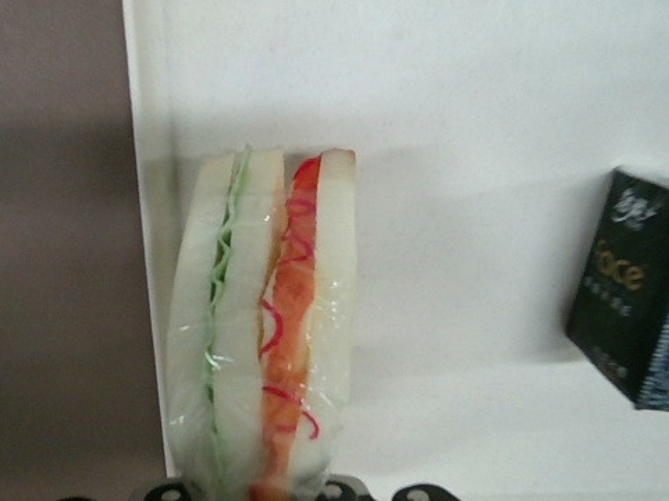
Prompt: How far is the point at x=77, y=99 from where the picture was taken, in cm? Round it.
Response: 20 cm

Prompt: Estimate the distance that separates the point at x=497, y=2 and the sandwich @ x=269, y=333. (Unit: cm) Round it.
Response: 15 cm

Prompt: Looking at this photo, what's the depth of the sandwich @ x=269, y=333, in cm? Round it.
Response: 12 cm

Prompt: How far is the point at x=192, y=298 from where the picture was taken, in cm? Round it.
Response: 13 cm

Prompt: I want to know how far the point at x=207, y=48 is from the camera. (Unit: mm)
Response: 196 mm

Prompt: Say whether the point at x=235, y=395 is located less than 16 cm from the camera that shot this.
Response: Yes

